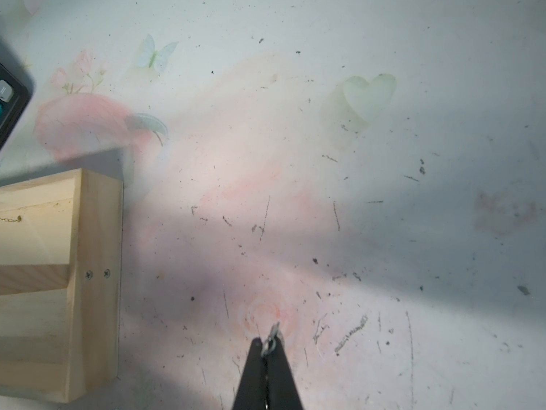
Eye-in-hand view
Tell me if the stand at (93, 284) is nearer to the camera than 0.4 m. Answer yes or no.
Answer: yes
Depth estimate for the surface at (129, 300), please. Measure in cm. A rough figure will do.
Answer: 20 cm
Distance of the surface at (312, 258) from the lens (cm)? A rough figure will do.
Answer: 17 cm
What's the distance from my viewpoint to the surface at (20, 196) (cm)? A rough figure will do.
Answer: 21 cm
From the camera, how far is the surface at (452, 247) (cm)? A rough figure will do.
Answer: 15 cm
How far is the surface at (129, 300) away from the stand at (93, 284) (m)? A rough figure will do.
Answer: 0.03 m
